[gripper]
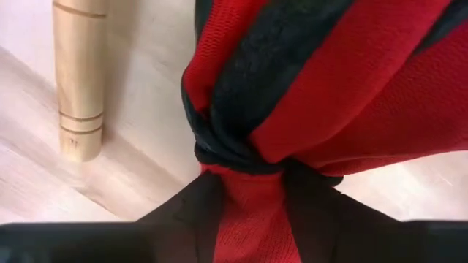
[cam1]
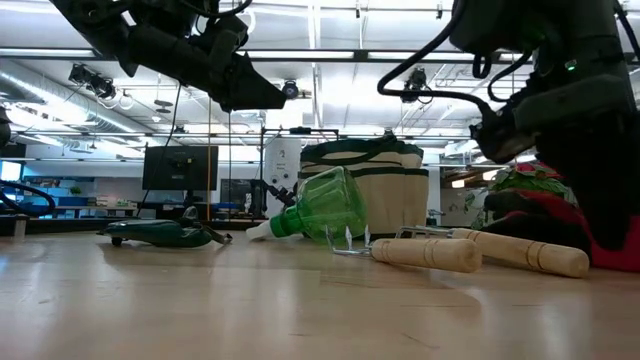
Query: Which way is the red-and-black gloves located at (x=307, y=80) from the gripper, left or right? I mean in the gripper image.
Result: Right.
